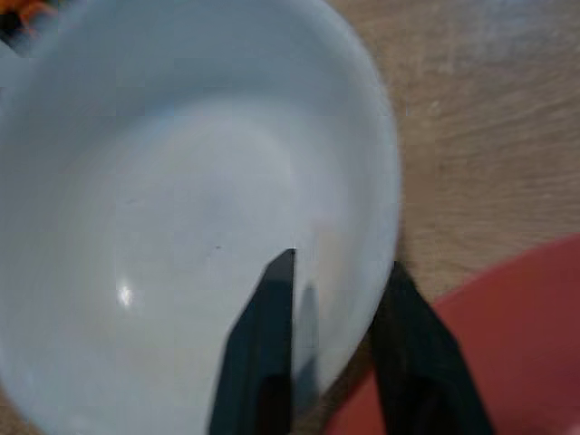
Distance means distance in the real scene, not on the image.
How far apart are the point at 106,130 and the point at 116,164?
0.01m

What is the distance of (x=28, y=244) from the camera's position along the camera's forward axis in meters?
0.13

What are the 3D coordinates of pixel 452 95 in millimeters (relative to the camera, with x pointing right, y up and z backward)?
(60, 42, -134)

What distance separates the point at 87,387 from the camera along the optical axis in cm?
11.3

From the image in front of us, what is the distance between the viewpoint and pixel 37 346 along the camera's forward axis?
0.387 feet

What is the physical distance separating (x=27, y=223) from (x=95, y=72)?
59 mm

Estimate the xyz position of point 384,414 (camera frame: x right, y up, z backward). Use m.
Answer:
(0.019, -0.040, -0.072)

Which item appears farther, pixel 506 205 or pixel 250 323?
pixel 506 205

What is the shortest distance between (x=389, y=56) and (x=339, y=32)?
66 millimetres

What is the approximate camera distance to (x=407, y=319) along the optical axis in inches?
2.85

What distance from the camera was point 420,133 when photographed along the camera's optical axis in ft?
0.43

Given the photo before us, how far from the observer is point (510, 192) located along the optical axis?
0.12 metres

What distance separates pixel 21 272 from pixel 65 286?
0.01m

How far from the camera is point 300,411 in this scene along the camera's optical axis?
0.08m

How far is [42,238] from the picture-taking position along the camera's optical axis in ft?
0.44

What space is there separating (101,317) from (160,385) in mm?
37

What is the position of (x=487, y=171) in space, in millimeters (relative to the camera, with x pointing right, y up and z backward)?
(65, 13, -121)

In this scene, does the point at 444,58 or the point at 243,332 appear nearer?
the point at 243,332

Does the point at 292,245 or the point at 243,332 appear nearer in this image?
the point at 243,332

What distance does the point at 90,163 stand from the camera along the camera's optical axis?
144 millimetres

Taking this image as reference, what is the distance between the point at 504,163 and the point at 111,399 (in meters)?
0.14
